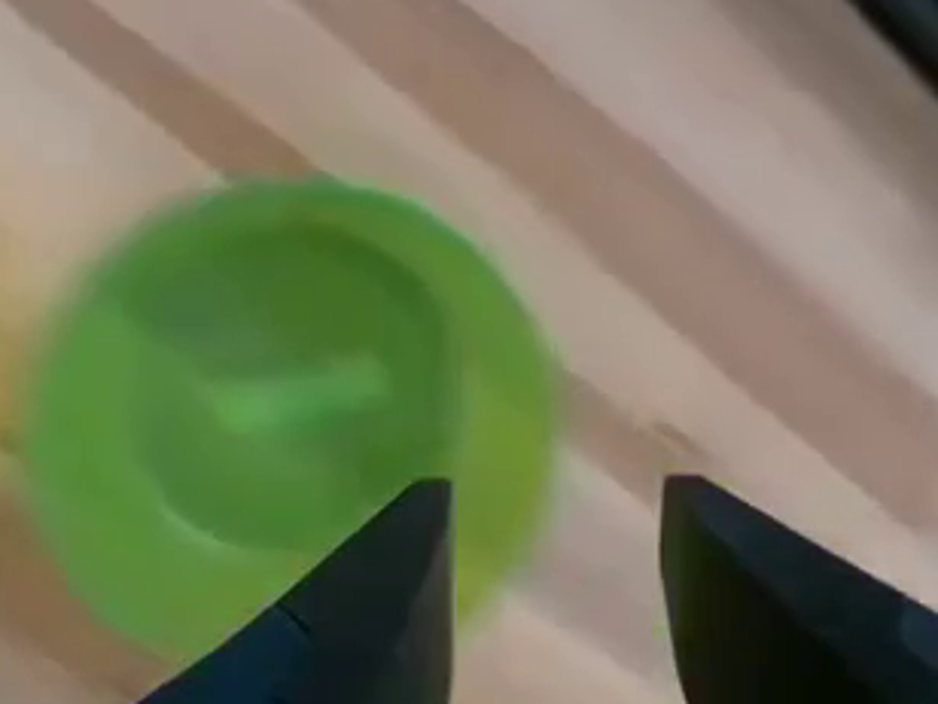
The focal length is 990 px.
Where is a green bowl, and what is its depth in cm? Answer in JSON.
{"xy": [296, 361], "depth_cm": 26.5}
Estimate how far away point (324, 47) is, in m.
0.247
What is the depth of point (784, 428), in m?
0.301
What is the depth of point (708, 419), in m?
0.295
